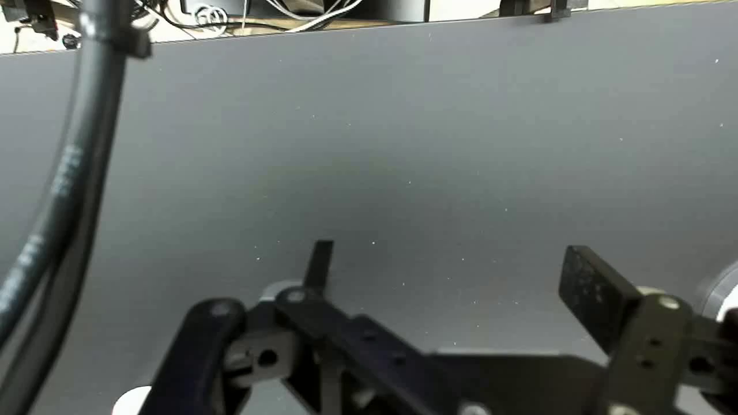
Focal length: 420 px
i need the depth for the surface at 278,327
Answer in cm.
approx. 11.1 cm

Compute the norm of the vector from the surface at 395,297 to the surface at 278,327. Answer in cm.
approx. 37.1 cm

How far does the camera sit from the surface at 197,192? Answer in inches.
approx. 16.4 in

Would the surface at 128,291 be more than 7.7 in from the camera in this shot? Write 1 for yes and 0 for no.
1

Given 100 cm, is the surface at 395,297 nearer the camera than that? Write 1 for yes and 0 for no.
1

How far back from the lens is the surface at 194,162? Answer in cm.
approx. 40.8 cm

